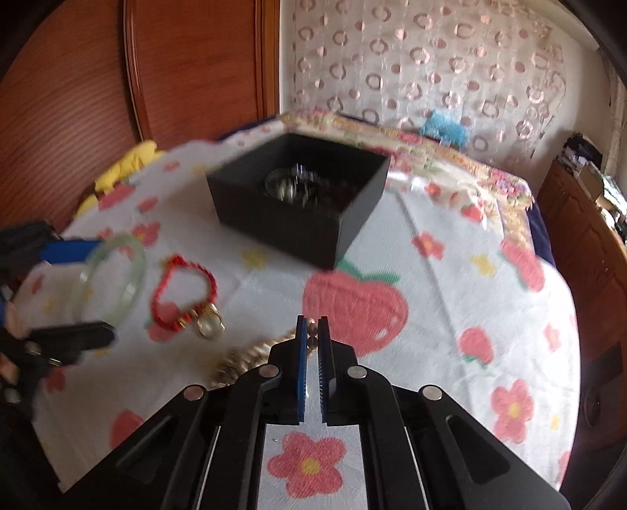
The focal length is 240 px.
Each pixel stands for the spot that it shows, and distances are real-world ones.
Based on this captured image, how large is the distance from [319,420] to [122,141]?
3.179 ft

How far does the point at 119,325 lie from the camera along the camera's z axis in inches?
5.80

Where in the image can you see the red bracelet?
(184, 294)

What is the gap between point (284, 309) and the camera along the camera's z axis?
0.167 m

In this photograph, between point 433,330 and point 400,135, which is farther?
point 400,135

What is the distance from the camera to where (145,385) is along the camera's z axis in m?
0.121

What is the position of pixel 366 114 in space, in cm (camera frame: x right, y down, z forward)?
(44.7, -123.9, 168.5)

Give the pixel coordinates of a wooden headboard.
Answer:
[137, 79]

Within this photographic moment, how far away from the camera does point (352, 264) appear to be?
19.4 centimetres

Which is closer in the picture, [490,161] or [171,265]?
[171,265]

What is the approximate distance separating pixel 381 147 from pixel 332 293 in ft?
3.448

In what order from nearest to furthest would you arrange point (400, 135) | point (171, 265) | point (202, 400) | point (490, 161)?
point (202, 400) → point (171, 265) → point (400, 135) → point (490, 161)

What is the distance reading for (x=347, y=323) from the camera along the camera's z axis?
6.35 inches

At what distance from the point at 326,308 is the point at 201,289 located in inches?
3.83

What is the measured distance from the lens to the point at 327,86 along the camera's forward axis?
1632 mm

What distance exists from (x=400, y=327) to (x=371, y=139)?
1.133 m

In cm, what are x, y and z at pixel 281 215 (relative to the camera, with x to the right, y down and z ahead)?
(-2.2, -3.5, 16.8)

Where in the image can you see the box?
(302, 196)

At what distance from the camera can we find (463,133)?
134.8 cm

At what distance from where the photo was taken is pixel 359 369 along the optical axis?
7.8 cm

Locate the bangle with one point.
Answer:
[114,275]

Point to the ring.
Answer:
[210, 322]
